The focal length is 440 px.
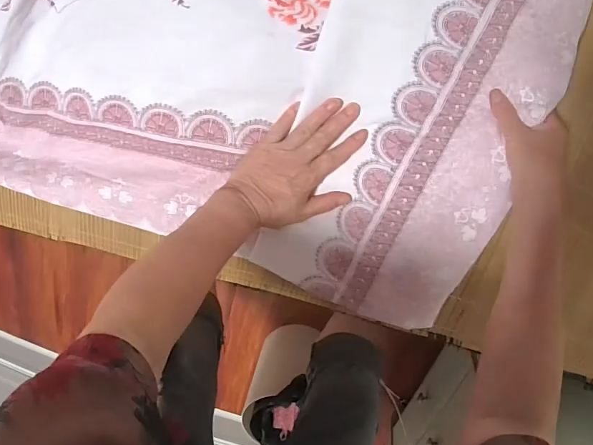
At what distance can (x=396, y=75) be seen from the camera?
423 millimetres

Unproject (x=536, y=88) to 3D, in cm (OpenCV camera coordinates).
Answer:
(24.2, -14.7, 39.1)

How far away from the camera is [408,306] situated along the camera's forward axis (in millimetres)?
489

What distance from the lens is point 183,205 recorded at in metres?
0.50

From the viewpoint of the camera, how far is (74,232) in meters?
0.56

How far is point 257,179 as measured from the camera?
0.47 meters

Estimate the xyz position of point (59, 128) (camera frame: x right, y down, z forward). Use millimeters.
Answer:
(-286, -127, 479)

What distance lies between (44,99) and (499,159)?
0.51m

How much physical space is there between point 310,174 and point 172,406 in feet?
1.18

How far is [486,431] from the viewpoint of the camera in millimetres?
315

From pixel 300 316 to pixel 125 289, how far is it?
75.8 centimetres

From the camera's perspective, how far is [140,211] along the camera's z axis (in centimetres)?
50.4

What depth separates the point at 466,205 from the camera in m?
0.43

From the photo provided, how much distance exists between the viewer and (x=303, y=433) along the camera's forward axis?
61.2cm

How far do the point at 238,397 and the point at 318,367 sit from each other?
0.59m

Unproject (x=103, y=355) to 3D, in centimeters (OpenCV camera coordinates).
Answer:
(-12.7, 8.3, 25.8)
